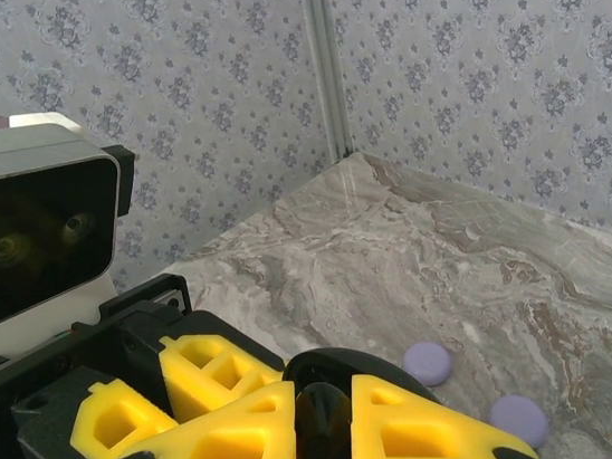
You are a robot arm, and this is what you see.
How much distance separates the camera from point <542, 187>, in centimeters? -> About 64.1 centimeters.
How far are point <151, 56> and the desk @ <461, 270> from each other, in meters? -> They're about 0.544 meters apart.
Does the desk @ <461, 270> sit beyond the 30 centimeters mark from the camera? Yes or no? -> Yes
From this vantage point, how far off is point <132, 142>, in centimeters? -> 68.1 centimeters or so.
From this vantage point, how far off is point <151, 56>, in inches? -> I'd estimate 25.8 inches.
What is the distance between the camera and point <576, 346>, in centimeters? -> Around 44.8 centimeters.
